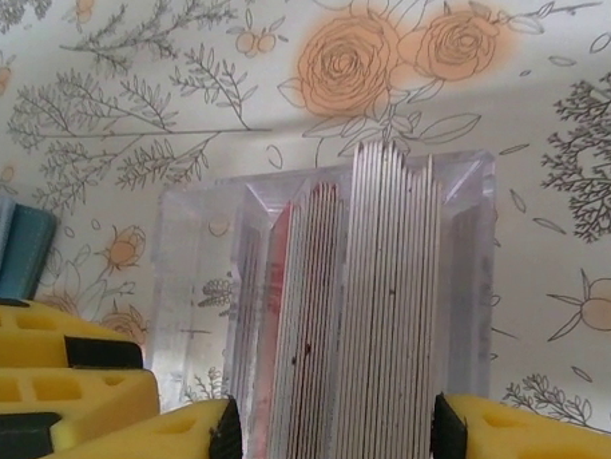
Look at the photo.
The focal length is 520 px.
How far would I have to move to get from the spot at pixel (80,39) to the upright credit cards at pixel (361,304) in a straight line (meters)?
About 0.23 m.

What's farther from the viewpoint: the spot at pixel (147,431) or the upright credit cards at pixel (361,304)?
The upright credit cards at pixel (361,304).

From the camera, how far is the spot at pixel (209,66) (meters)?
About 0.22 m.

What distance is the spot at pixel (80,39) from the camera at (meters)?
About 0.26 m.

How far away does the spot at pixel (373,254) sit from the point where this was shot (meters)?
About 0.11 m.

